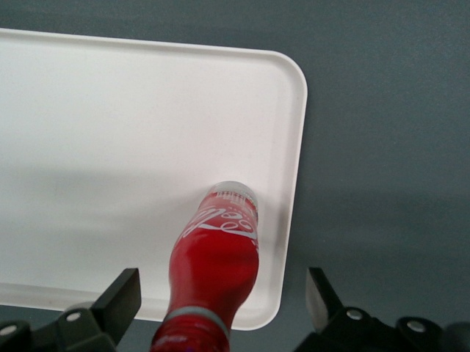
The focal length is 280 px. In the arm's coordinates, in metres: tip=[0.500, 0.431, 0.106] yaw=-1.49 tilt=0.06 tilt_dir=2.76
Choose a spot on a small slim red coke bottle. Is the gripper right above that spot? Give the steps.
Small slim red coke bottle: at (220, 250)
Where the gripper would land: (220, 273)
Offset right in the image ≈ 0.001 m
Offset up in the image ≈ 0.016 m
Image right, in the arm's axes = (cos(yaw), sin(yaw)) = (cos(-1.49), sin(-1.49)) = (0.081, -0.997)
Image up, in the arm's axes = (-sin(yaw), cos(yaw)) = (0.997, 0.081)
Move = offset right × image right + offset up × image up = 0.001 × (0.081, -0.997) + 0.016 × (0.997, 0.081) = (0.016, 0.000) m
Target = tip + move = (0.500, 0.431) + (0.016, 0.000) = (0.516, 0.431) m
Length of the move = √(0.016² + 0.000²) = 0.016 m
Lined up (within 0.02 m)? 0.016 < 0.02, so yes
